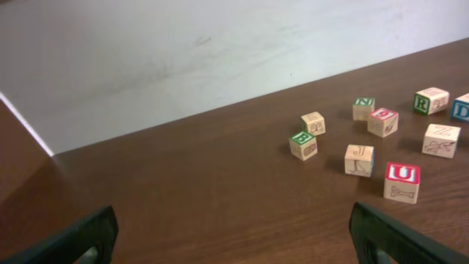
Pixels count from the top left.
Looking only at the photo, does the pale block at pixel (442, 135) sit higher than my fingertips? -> Yes.
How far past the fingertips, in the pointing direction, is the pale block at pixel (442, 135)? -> 19.1cm from the fingertips.
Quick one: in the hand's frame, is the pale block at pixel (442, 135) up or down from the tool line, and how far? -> The TCP, moving up or down in the tool frame to center on the pale block at pixel (442, 135), needs to go 5.9cm down.
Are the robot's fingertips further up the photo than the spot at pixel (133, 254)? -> Yes.
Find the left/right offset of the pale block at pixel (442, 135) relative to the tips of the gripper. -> 25.8cm to the right to line up with the pale block at pixel (442, 135).
